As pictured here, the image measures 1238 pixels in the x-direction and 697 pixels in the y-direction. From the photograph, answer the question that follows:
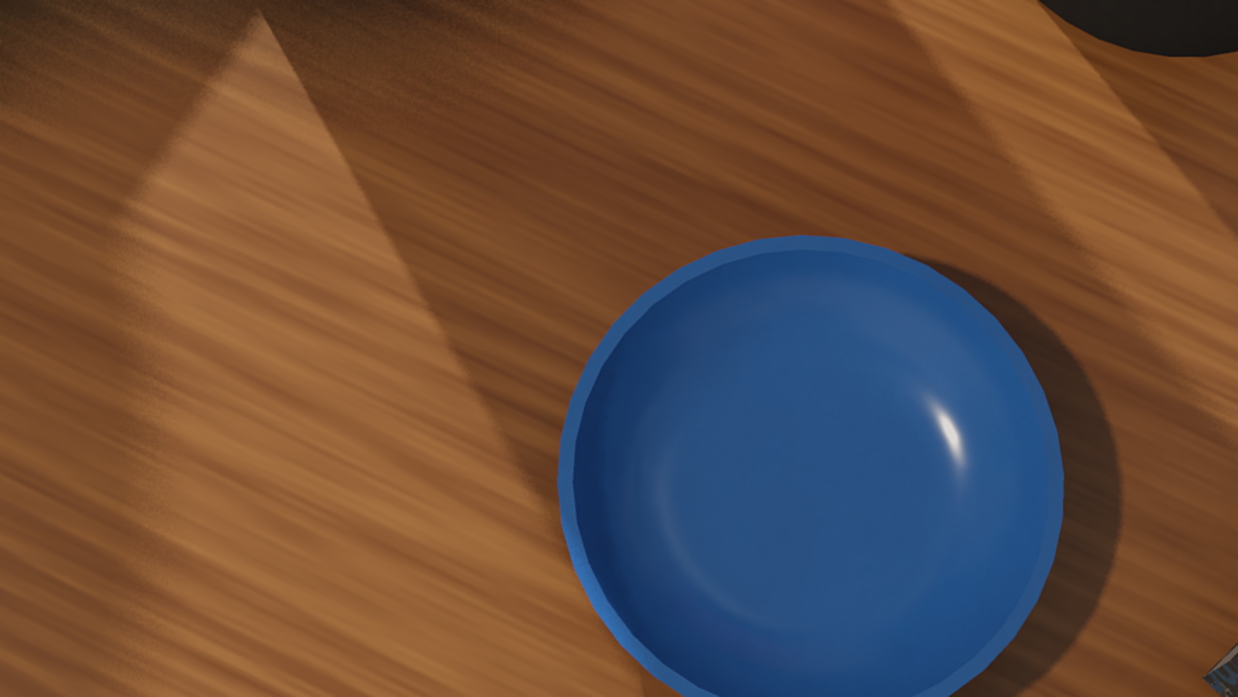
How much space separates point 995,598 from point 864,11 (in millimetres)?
131

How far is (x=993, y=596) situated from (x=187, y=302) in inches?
6.86

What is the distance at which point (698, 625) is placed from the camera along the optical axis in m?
0.569

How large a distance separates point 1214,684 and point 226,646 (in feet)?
0.646

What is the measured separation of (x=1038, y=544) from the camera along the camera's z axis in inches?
22.14

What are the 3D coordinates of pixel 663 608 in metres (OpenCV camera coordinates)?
(0.009, 0.051, 0.568)

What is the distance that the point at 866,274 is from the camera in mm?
578

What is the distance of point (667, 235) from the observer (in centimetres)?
59.6

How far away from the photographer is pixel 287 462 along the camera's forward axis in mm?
582

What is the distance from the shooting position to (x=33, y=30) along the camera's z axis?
1.980 ft

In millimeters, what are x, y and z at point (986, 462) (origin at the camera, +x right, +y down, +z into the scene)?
(74, 23, 577)

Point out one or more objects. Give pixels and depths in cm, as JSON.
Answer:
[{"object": "bowl", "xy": [810, 476], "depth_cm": 58.0}]

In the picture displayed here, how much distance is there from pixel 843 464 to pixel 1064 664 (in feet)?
0.195

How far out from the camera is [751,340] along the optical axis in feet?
1.918

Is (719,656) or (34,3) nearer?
(719,656)

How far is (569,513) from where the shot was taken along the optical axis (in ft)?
1.838
